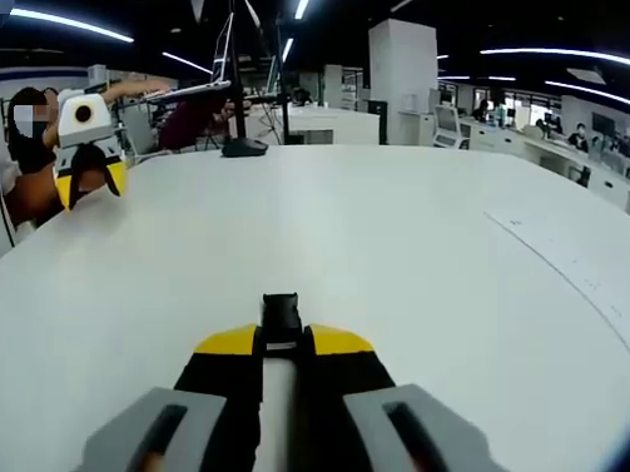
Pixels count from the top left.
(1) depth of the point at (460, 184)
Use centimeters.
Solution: 37.0 centimeters
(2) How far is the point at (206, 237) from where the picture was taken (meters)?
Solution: 0.226 meters
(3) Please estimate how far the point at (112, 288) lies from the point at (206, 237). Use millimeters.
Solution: 98 millimeters
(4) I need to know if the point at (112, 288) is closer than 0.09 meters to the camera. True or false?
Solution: false
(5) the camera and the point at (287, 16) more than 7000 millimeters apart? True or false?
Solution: false
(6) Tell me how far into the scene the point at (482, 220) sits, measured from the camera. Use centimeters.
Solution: 25.5 centimeters
